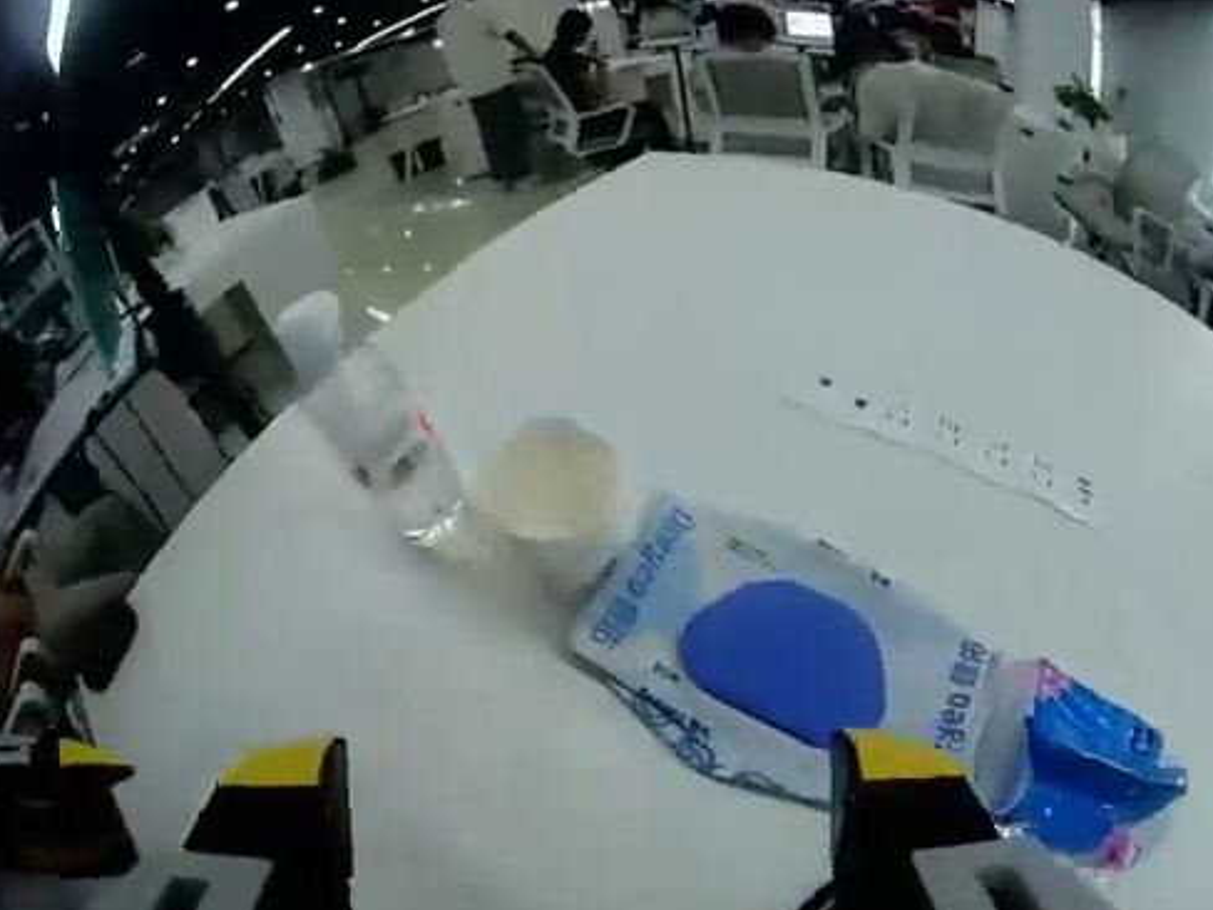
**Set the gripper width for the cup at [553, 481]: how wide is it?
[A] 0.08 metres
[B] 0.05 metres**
[A]

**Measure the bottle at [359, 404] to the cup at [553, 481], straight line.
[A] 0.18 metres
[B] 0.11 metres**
[B]

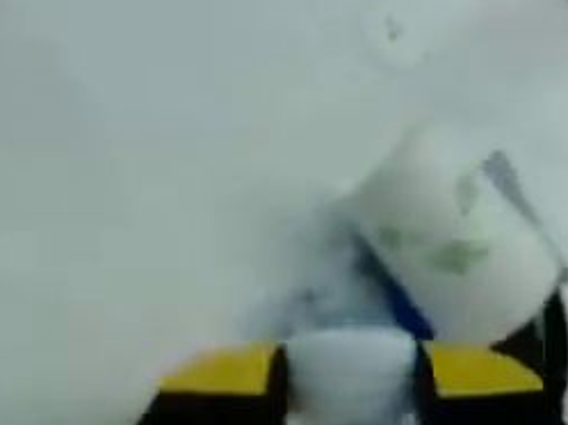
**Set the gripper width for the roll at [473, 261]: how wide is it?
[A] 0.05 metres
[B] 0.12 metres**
[A]

